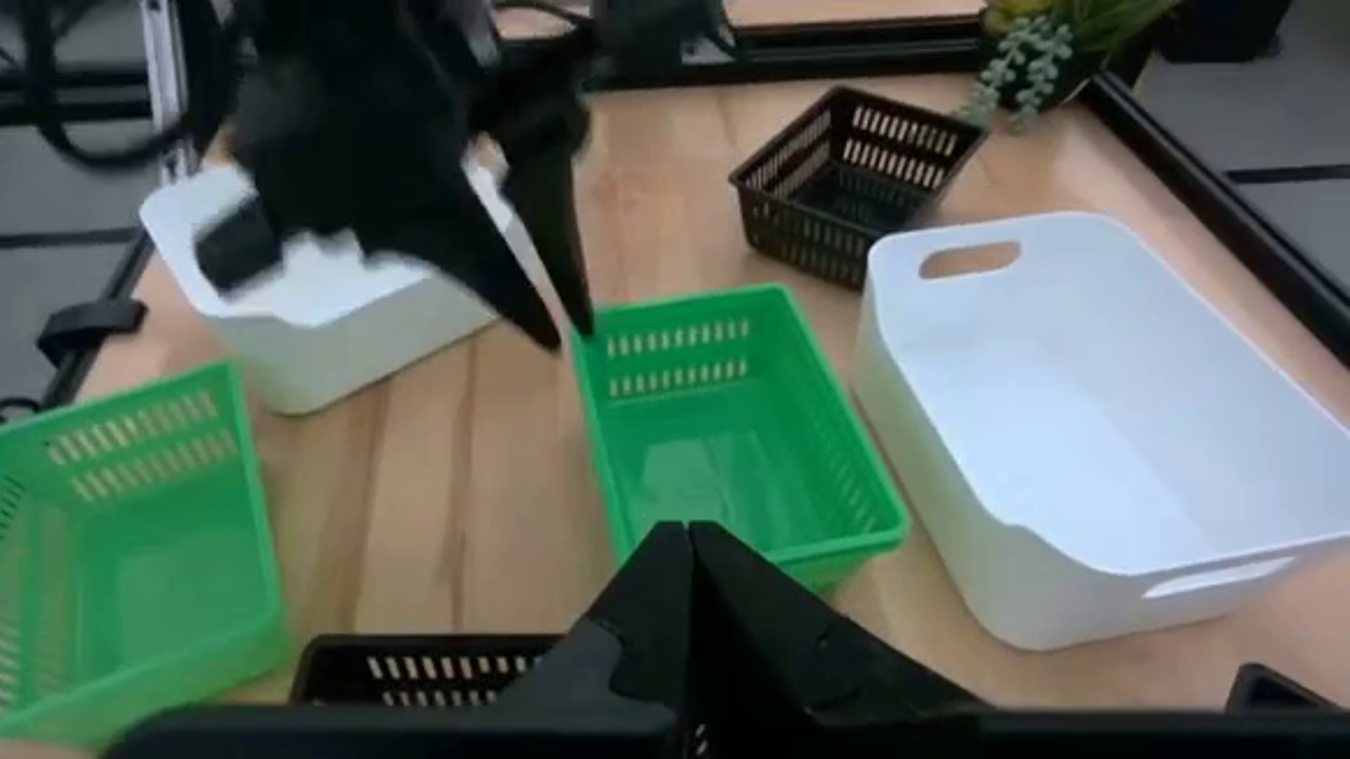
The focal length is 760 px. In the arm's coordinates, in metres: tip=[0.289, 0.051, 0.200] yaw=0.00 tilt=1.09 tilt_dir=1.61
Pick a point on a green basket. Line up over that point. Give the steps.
Green basket: pixel (729, 442)
Where the gripper would land: below the image
Error right in the image ≈ 0.035 m
Error up in the image ≈ 0.185 m
Image right, in the arm's axes = (cos(yaw), sin(yaw)) = (cos(0.00), sin(0.00)) = (1.000, 0.000)
Image up, in the arm's axes = (-sin(yaw), cos(yaw)) = (0.000, 1.000)
Move = error right · image right + error up · image up = 0.035 · (1.000, 0.000) + 0.185 · (0.000, 1.000) = (0.035, 0.185) m
Target = tip + move = (0.289, 0.051) + (0.035, 0.185) = (0.324, 0.236) m
Distance to move = √(0.035² + 0.185²) = 0.188 m
Lined up already (within 0.02 m)? 0.188 ≥ 0.02, so no
